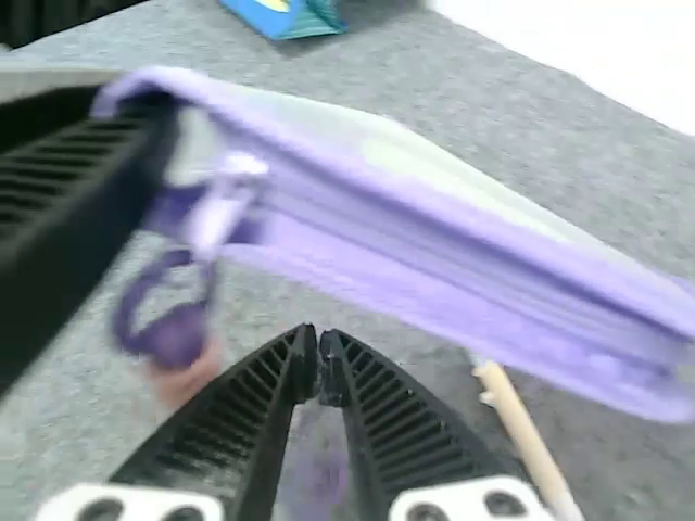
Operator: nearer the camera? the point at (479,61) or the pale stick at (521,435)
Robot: the pale stick at (521,435)
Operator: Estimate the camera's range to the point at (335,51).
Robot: roughly 17.1 inches
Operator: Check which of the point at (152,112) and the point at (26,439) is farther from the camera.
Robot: the point at (26,439)
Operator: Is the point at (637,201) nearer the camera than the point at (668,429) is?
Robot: no
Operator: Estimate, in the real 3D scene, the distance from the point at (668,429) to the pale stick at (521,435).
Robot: roughly 2.9 inches
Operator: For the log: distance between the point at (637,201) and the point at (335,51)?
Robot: roughly 10.8 inches
